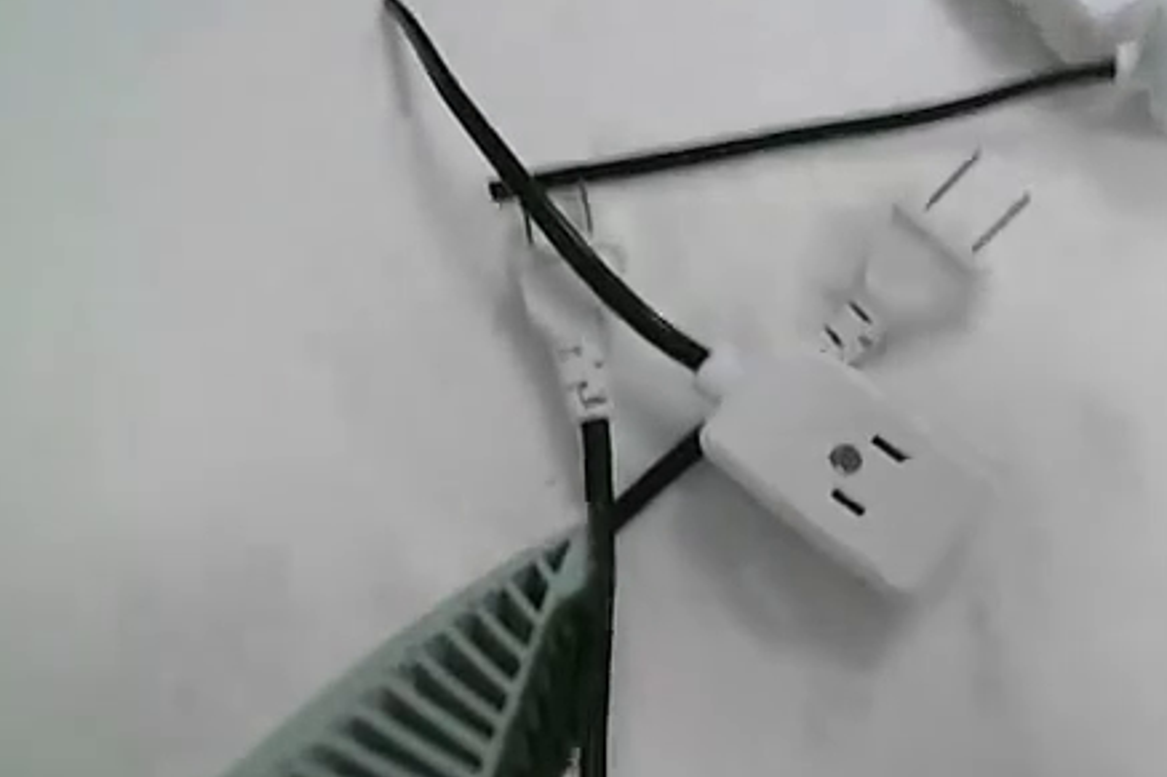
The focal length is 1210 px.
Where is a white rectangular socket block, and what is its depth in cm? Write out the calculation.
Pixel: (807, 436)
Endpoints: (739, 380), (952, 554)
Apparent size = √((952 − 739)² + (554 − 380)²) = 275 px
True size ≈ 4.4 cm
Depth = focal length × true size ÷ apparent size = 1210 × 4.4 ÷ 275 = 19.4 cm
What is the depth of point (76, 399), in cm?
23.3
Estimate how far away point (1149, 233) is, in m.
0.221
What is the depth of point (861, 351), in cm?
22.0
